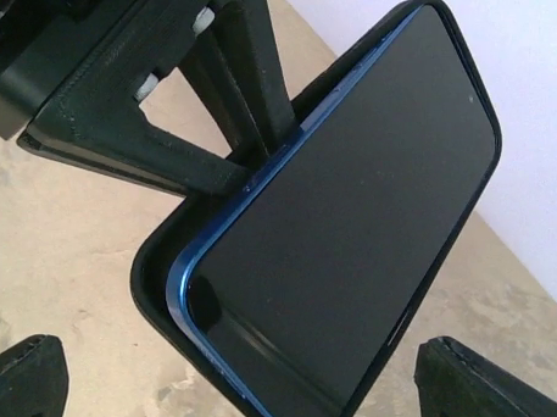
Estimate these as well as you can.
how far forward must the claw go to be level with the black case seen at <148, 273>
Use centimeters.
2.9 cm

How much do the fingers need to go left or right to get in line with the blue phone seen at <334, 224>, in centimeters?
2.6 cm to the right

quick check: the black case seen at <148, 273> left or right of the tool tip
left

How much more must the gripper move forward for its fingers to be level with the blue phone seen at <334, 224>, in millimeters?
46 mm

